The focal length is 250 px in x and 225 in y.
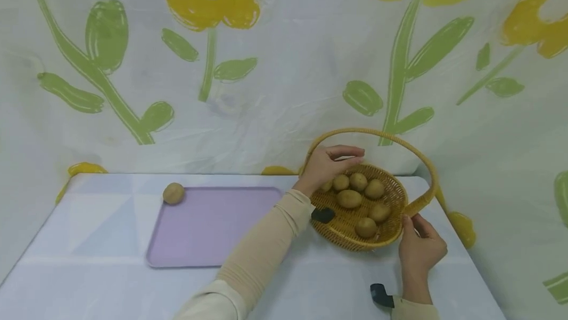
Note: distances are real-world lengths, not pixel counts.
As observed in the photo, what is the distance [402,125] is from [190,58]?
0.523 m

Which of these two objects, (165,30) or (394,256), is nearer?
(165,30)

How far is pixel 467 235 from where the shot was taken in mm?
627

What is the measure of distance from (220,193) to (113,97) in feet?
1.141

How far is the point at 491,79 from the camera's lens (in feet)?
1.837

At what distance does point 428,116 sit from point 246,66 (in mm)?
463

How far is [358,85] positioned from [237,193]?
0.425 metres

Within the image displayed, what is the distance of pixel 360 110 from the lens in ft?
1.888

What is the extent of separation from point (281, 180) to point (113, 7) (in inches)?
21.76

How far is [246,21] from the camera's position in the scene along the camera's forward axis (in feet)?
1.376

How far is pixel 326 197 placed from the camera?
661 mm

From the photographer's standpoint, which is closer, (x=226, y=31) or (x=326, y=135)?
(x=226, y=31)

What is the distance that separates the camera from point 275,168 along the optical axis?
706 mm

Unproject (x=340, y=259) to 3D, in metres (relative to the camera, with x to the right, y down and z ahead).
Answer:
(0.123, 0.241, 0.556)

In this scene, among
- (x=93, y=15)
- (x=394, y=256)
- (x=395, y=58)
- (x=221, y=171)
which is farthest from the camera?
(x=221, y=171)

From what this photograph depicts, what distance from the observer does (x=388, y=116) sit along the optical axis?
1.972 ft

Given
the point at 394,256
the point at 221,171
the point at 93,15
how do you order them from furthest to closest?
the point at 221,171
the point at 394,256
the point at 93,15

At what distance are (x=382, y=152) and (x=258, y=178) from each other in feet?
1.155

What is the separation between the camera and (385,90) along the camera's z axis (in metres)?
0.544

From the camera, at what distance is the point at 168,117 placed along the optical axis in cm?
56.0

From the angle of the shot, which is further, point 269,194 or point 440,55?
point 269,194

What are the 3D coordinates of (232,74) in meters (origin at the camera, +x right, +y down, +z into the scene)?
(-0.104, -0.190, 0.496)

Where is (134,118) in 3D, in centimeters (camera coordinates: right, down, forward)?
(-34.0, -10.4, 55.4)
